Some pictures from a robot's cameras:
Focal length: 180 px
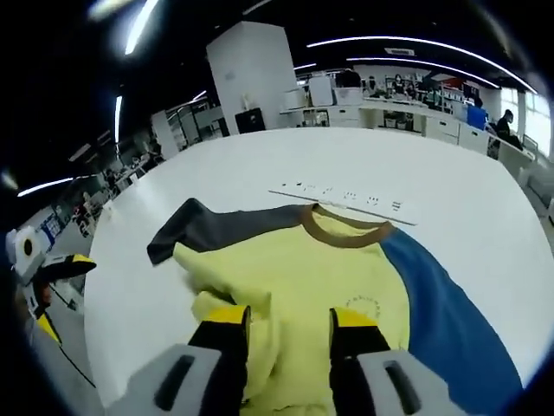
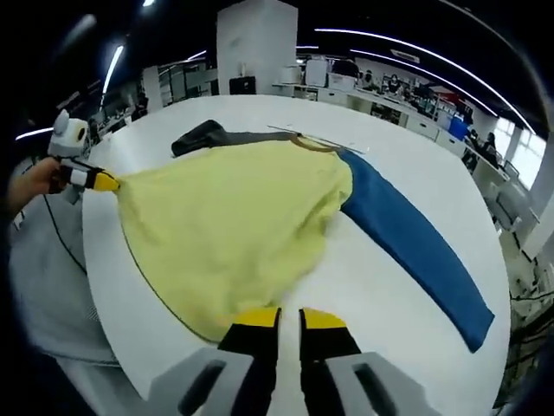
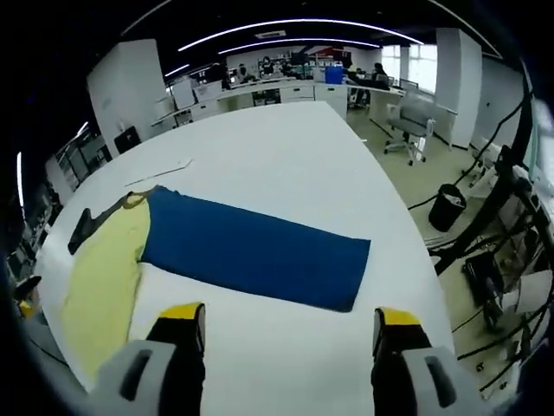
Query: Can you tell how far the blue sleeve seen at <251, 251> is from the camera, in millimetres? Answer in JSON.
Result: {"answer_mm": 219}
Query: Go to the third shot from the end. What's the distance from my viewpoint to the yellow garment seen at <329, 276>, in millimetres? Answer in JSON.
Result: {"answer_mm": 193}
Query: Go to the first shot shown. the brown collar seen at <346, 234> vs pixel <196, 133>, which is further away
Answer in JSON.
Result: {"answer": "pixel <196, 133>"}
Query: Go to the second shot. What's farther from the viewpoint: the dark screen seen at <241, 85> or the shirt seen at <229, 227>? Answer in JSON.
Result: {"answer": "dark screen"}
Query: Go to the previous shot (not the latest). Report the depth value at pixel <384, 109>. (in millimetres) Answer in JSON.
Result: {"answer_mm": 3292}
